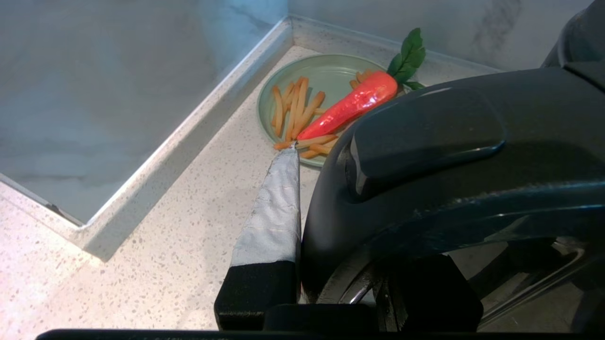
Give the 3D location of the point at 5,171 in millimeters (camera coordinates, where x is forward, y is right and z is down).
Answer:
(224, -222, -5)

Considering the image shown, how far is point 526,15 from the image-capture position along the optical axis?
0.306 metres

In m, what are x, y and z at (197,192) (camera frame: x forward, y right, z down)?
(0.371, -0.130, 0.019)

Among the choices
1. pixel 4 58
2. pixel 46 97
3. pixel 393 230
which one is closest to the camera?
pixel 393 230

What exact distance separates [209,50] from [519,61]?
1.183 feet

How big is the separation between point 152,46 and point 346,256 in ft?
1.028

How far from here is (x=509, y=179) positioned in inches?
2.53

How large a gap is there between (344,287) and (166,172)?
0.325 meters

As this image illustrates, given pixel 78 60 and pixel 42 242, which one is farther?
pixel 42 242

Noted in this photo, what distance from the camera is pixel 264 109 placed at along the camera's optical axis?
421mm

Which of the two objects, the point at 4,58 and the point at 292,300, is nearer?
the point at 292,300

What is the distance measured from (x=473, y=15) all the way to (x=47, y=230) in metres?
0.533

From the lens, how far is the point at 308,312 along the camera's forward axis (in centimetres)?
6.6

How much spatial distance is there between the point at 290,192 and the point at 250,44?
39.3 cm

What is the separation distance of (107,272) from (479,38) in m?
0.479

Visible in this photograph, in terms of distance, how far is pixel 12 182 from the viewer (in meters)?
0.232

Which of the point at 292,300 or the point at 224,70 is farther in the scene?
the point at 224,70

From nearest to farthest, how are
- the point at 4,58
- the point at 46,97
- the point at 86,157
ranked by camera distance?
the point at 4,58
the point at 46,97
the point at 86,157

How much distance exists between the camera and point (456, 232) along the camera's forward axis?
2.72 inches

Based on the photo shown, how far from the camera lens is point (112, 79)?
10.84 inches

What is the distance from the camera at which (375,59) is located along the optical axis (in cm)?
41.8

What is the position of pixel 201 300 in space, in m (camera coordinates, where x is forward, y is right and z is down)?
(0.306, -0.103, 0.123)

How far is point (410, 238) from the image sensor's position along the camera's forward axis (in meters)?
0.073
